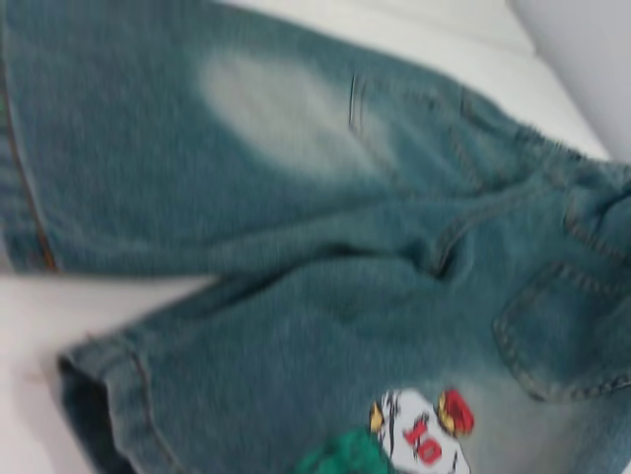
Input: The spot at pixel (172, 361) and the shorts located at (297, 246): which is further from the camera?
Output: The shorts located at (297, 246)
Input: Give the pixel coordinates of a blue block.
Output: Blue block not found
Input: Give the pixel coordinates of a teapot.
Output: Not in this picture
